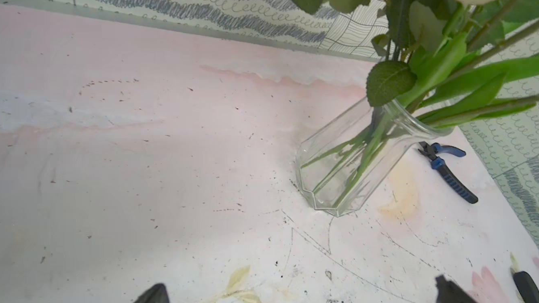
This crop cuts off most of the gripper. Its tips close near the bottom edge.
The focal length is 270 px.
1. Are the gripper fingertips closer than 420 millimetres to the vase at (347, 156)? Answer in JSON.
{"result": true}
